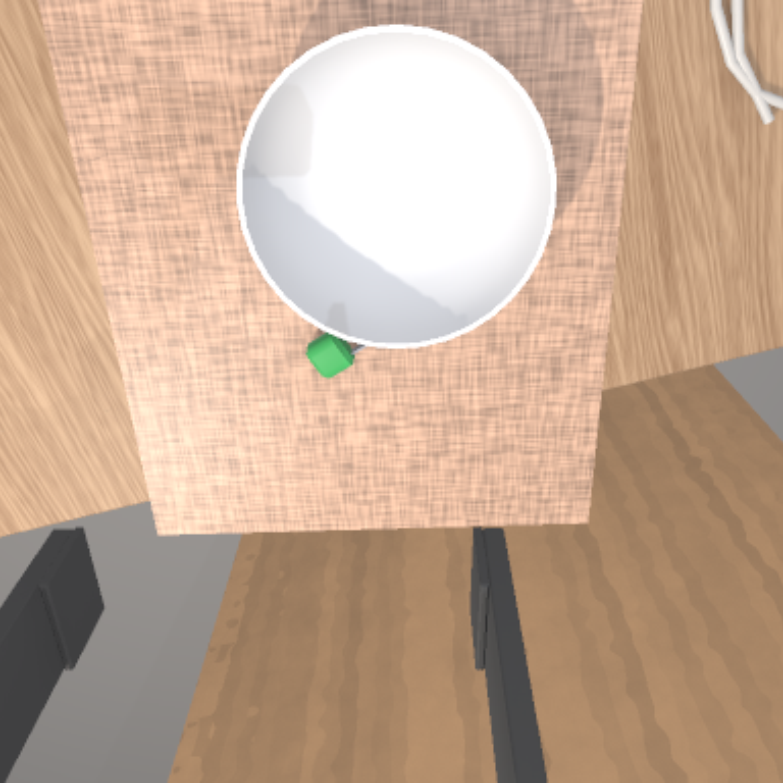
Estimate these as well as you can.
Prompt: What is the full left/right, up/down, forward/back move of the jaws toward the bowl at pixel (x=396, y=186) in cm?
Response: 1.6cm to the right, 0.2cm up and 31.8cm forward

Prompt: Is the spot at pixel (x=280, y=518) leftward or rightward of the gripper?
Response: left

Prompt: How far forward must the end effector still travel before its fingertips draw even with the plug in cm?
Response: 30.3cm

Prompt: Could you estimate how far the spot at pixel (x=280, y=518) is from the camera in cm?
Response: 53.1cm

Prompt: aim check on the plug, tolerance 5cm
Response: no

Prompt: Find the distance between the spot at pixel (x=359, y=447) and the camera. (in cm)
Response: 50.4cm

